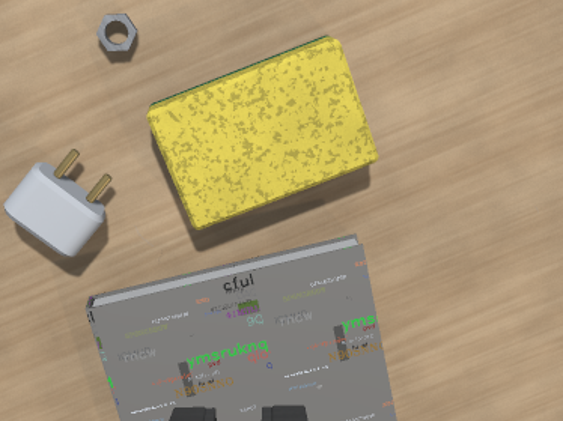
**Question:** depth of the nut near 107,41
(a) 0.37 m
(b) 0.09 m
(c) 0.04 m
(d) 0.18 m
**Answer:** a

**Question:** What's the depth to the sponge near 262,131?
(a) 0.24 m
(b) 0.15 m
(c) 0.10 m
(d) 0.37 m
**Answer:** d

**Question:** At what distance from the camera does the book near 249,364 appear?
(a) 0.42 m
(b) 0.75 m
(c) 1.37 m
(d) 0.23 m
**Answer:** a

**Question:** What distance separates the charger near 57,206 from the camera?
(a) 0.37 m
(b) 0.24 m
**Answer:** a

**Question:** Looking at this photo, what's the depth of the surface at 509,72?
(a) 0.40 m
(b) 0.79 m
(c) 1.53 m
**Answer:** a

**Question:** Distance from the charger near 57,206 to the book near 249,364?
(a) 0.07 m
(b) 0.13 m
**Answer:** b

**Question:** Find the distance between the sponge near 262,131 and the nut near 107,41.
(a) 0.15 m
(b) 0.46 m
(c) 0.08 m
(d) 0.26 m
**Answer:** c

**Question:** Check whether the distance from the camera to the surface at 489,268 exceeds 0.6 m.
(a) Yes
(b) No
**Answer:** b

